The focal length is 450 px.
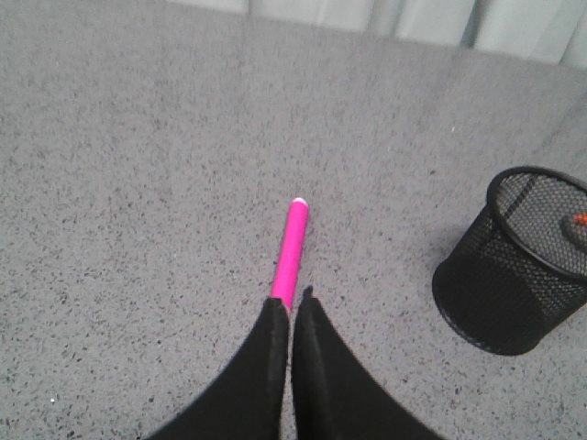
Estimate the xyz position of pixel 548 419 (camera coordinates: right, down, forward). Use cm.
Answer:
(15.7, 13.5, 28.2)

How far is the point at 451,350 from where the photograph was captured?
0.992 feet

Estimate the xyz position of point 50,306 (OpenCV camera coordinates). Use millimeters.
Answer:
(-146, 63, 274)

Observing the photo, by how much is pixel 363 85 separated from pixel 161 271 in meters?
0.322

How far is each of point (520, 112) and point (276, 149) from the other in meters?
0.313

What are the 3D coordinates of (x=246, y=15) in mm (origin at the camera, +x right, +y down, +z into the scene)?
(-61, -237, 578)

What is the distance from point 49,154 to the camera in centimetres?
35.7

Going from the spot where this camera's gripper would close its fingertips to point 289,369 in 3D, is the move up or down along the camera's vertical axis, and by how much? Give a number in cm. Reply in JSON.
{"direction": "down", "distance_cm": 6.2}

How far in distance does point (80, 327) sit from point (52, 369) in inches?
1.04

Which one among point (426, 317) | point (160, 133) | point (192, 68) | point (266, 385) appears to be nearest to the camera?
point (266, 385)

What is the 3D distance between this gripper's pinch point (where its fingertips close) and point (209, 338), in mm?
177

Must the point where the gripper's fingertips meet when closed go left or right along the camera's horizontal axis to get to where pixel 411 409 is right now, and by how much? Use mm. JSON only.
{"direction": "right", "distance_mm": 70}

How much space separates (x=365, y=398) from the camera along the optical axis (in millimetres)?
71

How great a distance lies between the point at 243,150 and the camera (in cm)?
40.1

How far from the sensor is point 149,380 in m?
0.255

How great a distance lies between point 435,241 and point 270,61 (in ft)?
0.910

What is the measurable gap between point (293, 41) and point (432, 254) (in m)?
0.326

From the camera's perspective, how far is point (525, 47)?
0.631 m

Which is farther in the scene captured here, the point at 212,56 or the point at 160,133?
the point at 212,56

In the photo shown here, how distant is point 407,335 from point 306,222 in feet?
0.367

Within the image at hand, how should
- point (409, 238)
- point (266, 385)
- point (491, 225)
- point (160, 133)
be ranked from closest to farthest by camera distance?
point (266, 385)
point (491, 225)
point (409, 238)
point (160, 133)

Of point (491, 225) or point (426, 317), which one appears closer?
point (491, 225)

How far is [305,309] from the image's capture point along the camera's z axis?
0.104 metres

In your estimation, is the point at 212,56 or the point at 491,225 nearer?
the point at 491,225

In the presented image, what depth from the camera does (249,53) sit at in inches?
20.33

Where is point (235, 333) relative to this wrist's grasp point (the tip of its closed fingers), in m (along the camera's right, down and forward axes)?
(-0.036, 0.049, 0.167)

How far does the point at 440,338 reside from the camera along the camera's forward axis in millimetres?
307
